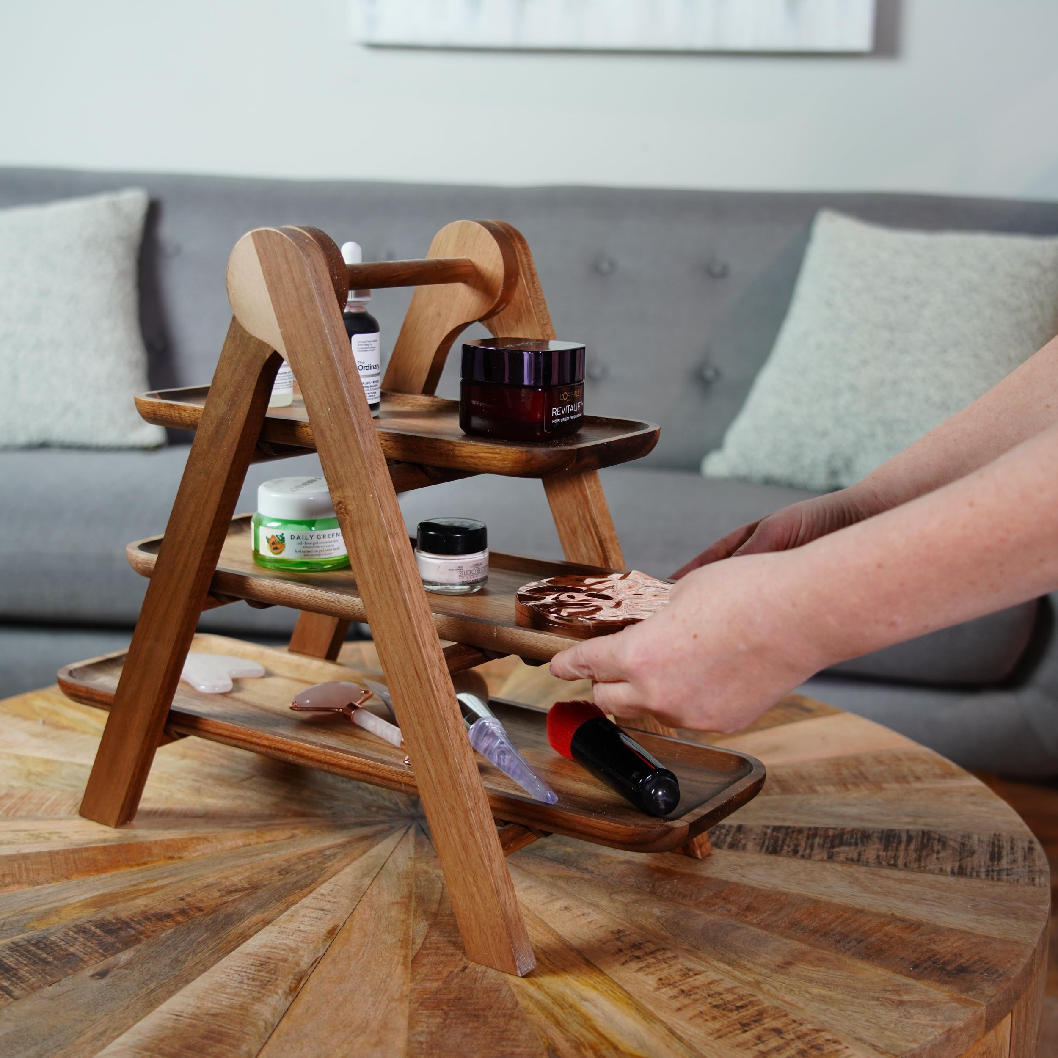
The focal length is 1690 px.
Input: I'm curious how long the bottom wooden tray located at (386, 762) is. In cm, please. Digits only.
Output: 36.2
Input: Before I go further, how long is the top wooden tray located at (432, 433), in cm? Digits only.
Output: 25.7
